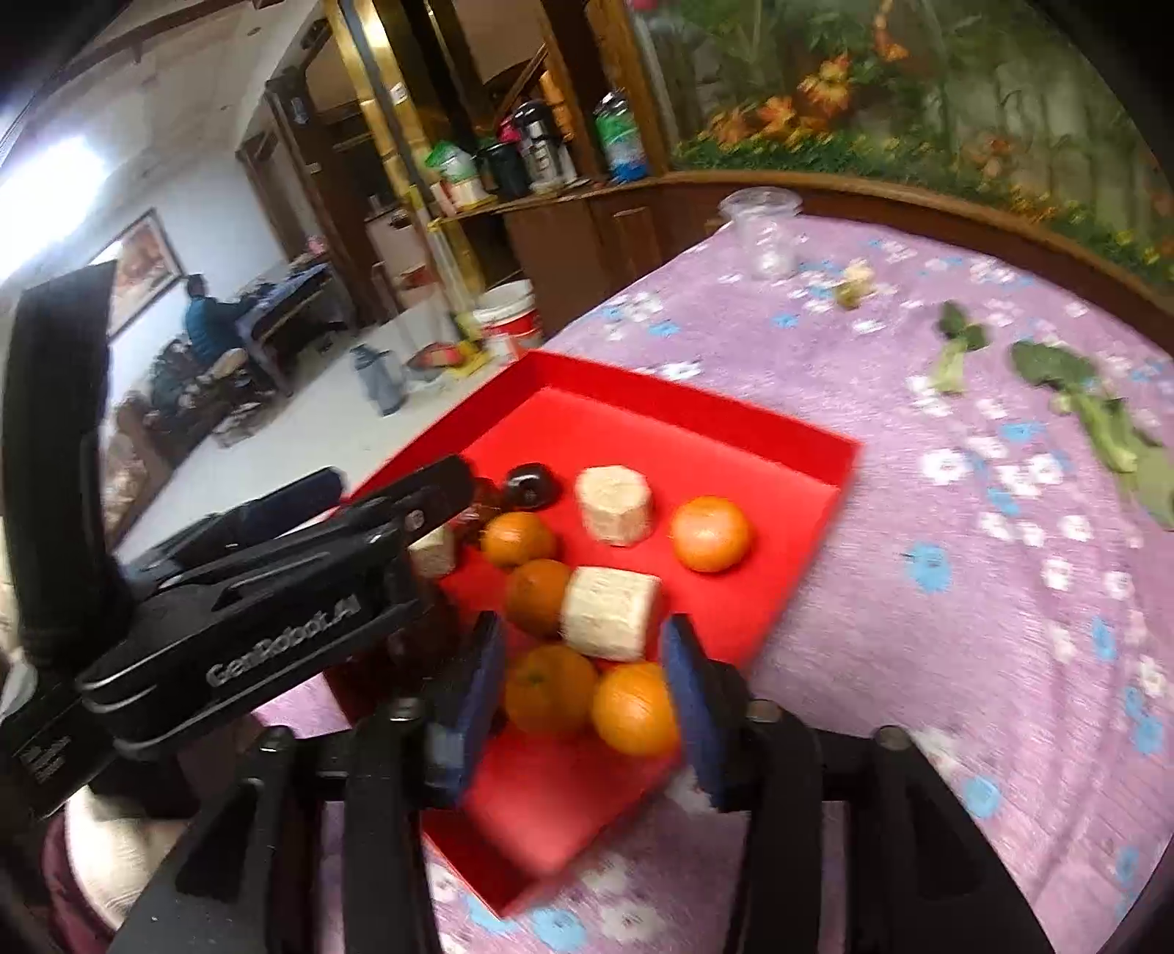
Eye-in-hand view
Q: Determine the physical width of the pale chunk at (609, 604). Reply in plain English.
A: I'd put it at 0.033 m.
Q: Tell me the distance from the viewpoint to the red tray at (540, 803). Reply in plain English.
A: The camera is 0.142 m from the red tray at (540, 803).
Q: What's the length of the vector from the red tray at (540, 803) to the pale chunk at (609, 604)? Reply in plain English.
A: Best guess: 0.082 m.
